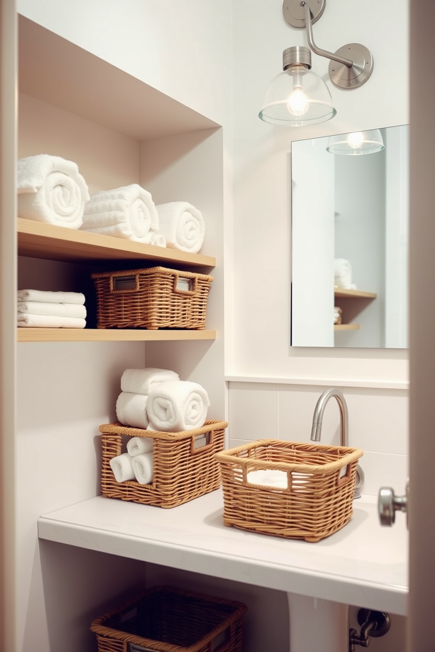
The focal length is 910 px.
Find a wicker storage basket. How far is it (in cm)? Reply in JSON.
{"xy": [302, 493], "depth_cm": 192.4}
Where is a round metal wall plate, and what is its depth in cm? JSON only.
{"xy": [356, 69], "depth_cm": 224.5}
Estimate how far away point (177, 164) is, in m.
2.456
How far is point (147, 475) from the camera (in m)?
2.173
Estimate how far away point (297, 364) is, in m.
2.351
